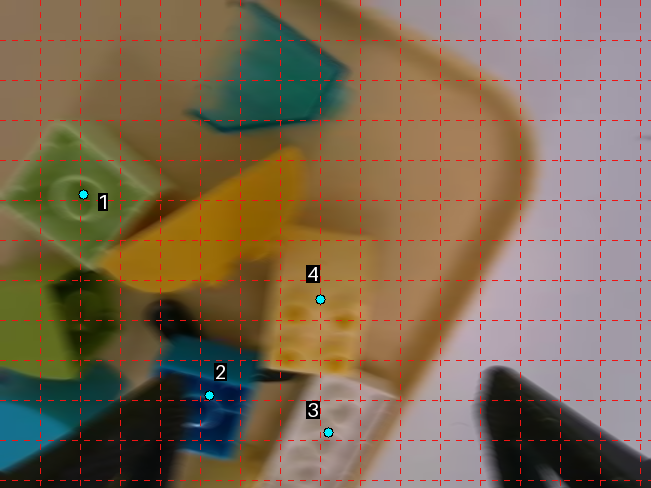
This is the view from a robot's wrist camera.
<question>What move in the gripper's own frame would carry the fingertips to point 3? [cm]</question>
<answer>0.3 left, then 6.2 down, then 3.9 forward</answer>
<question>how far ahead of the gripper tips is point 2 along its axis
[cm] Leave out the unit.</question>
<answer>2.6</answer>
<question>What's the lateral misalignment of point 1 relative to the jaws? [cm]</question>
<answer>7.6 left</answer>
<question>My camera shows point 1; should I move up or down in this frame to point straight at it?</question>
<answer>up</answer>
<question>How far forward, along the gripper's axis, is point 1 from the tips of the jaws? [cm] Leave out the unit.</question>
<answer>4.3</answer>
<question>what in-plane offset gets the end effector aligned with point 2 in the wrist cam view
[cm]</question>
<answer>4.2 left, then 2.8 down</answer>
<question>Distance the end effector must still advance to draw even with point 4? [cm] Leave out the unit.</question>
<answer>4.3</answer>
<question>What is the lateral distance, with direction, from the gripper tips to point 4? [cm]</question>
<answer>0.5 left</answer>
